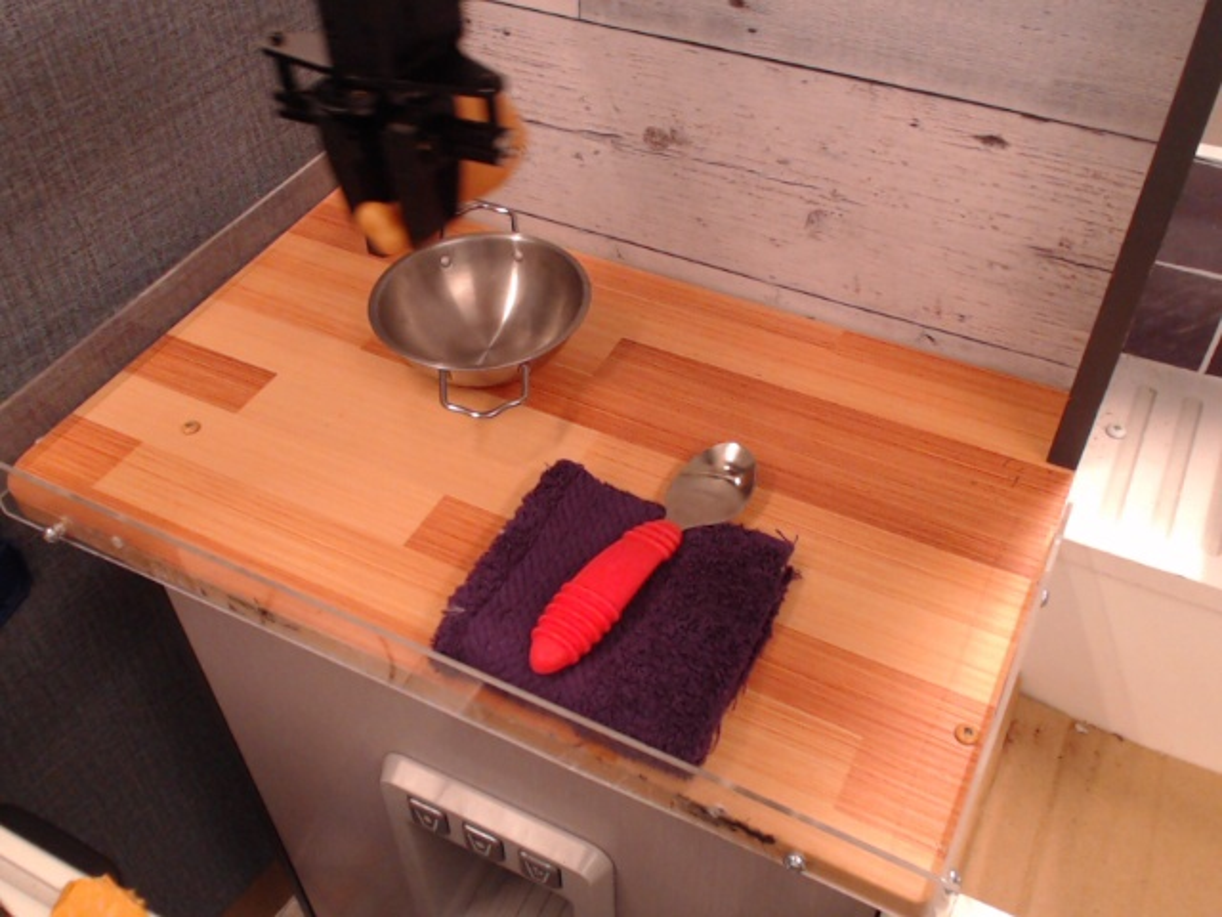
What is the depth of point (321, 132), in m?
0.424
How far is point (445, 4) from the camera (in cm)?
41.0
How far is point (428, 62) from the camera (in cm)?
40.8
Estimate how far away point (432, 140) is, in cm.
40.8
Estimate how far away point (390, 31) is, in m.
0.388
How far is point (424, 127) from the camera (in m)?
0.403
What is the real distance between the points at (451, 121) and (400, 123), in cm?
1.9
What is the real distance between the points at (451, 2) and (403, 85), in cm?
4.1
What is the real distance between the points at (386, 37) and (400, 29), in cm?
0.7
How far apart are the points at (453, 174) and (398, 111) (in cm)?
3.1
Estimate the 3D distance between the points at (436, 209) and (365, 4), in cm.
7.5
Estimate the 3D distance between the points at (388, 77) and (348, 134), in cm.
3.5
